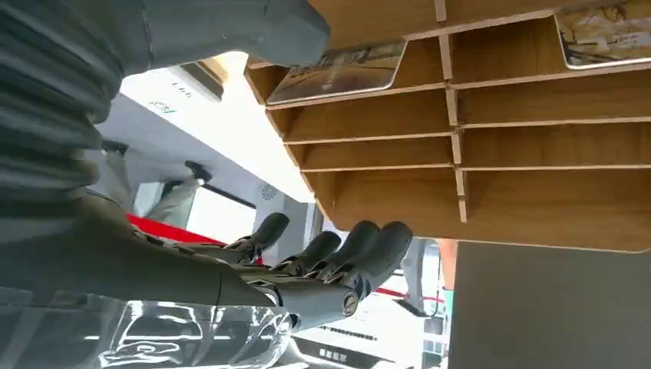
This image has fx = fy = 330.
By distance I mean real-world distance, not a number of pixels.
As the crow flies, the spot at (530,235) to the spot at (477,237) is 30 mm.
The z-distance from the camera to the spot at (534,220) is 208 mm.
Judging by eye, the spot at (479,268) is 315 mm from the camera.
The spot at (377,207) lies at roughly 259 mm from the camera.
